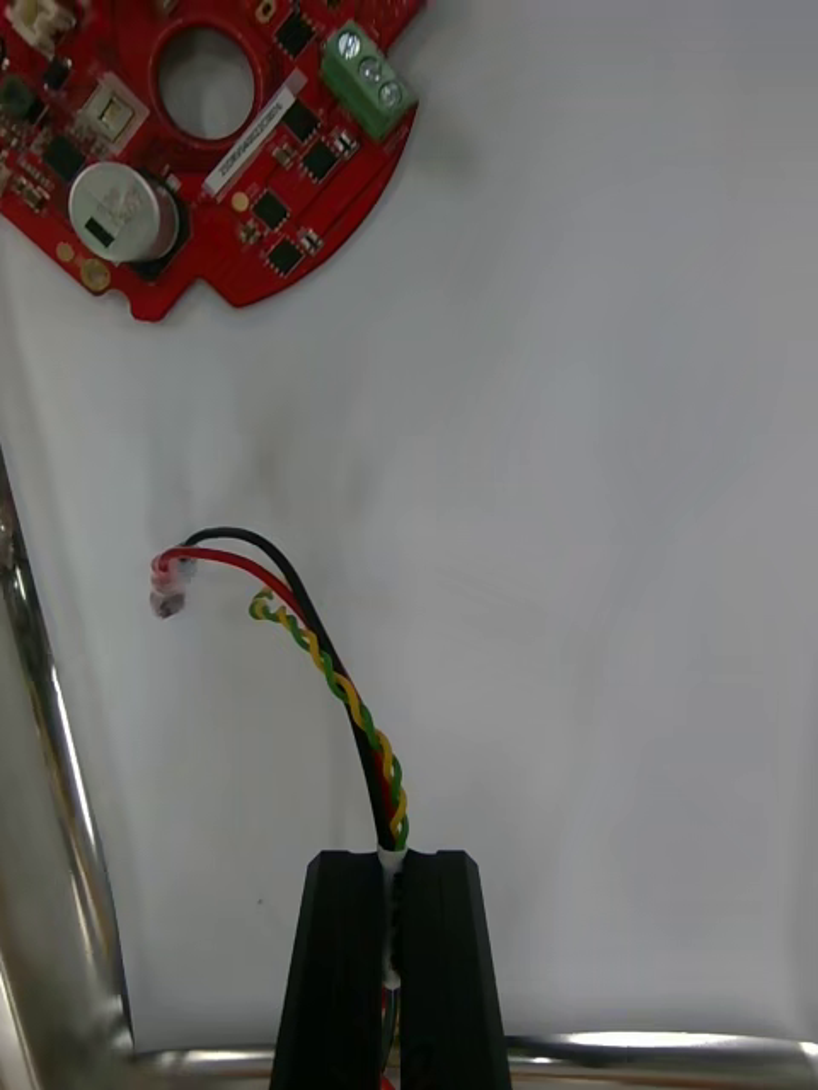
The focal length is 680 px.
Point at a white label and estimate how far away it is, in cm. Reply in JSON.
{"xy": [251, 142], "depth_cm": 12.8}
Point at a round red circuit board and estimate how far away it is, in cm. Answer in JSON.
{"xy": [229, 240], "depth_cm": 13.5}
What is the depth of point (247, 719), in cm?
17.1
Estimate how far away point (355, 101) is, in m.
0.122
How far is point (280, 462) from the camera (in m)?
0.151
